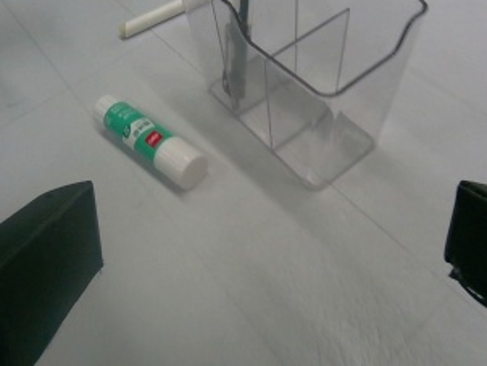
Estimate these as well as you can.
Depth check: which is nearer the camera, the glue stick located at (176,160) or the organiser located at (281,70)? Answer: Pretty sure it's the organiser.
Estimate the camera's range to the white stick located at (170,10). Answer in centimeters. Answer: It's 33.1 cm away.
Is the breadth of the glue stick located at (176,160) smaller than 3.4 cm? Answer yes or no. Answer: yes
